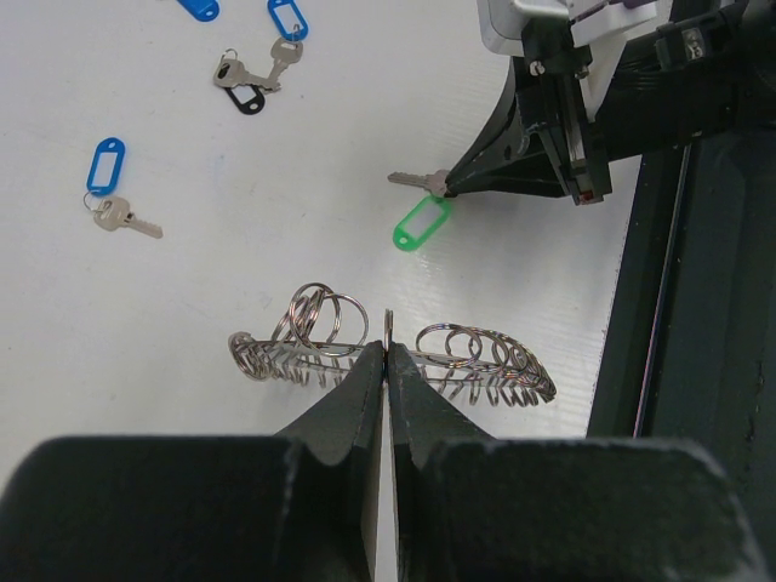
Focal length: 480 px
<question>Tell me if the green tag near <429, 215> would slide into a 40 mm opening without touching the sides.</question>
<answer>yep</answer>
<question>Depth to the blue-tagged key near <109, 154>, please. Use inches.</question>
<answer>The camera is 13.9 in from the blue-tagged key near <109, 154>.</answer>
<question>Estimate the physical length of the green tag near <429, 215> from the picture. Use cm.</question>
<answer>Around 4.9 cm, longest side.</answer>
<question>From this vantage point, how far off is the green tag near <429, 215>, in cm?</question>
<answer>It's roughly 33.9 cm from the lens.</answer>
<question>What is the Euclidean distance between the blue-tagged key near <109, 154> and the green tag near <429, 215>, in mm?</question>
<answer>Around 244 mm.</answer>
